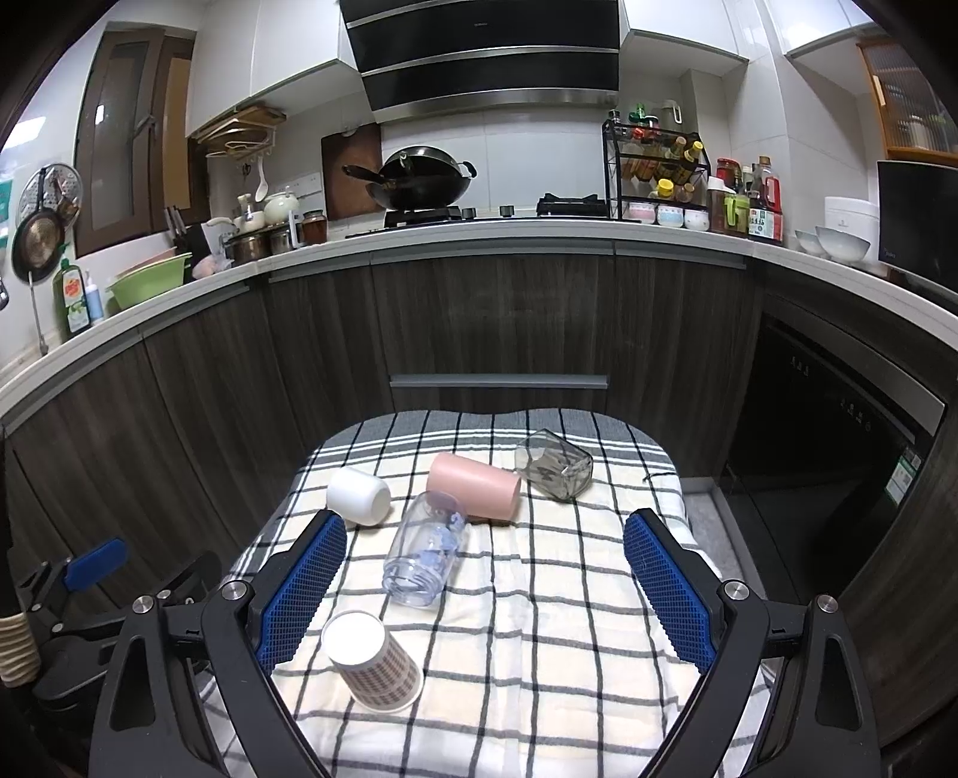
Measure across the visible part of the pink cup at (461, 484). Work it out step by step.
Physical size ≈ 11.1 cm
Opposite edges: (428, 474), (517, 501)
Size in pixels = √((517 − 428)² + (501 − 474)²) = 93 px
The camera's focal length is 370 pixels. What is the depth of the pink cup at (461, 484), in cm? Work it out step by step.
Distance = focal length × physical size ÷ size in pixels = 370 × 11.1 ÷ 93 = 44.2 cm
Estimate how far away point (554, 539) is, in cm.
42.0
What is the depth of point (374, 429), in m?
0.67
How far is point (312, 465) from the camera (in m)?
0.57
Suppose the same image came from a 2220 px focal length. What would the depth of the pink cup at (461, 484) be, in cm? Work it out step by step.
Distance = focal length × physical size ÷ size in pixels = 2220 × 11.1 ÷ 93 = 265.0 cm
